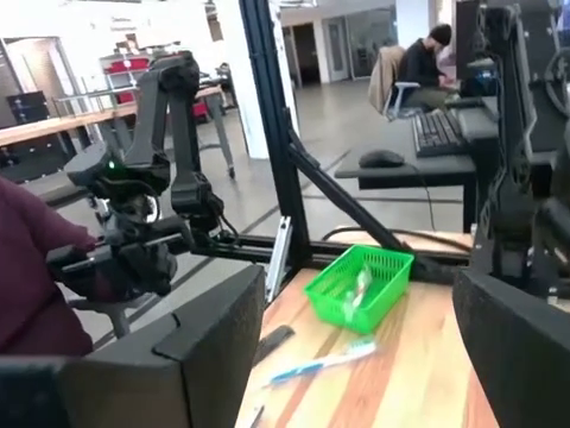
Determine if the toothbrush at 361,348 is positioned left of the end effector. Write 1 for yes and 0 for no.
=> 0
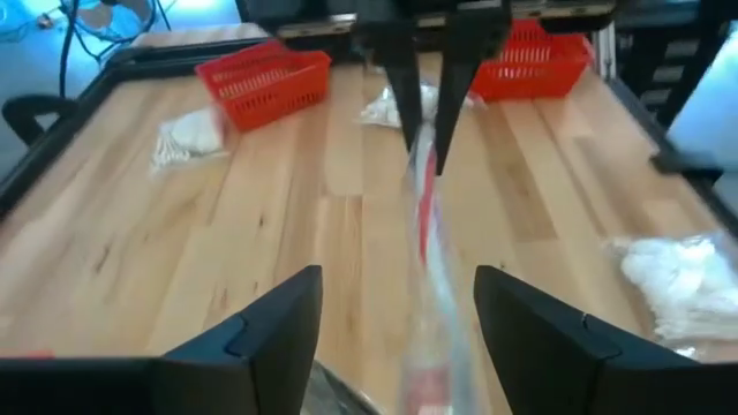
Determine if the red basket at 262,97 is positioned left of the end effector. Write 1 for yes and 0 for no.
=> 1
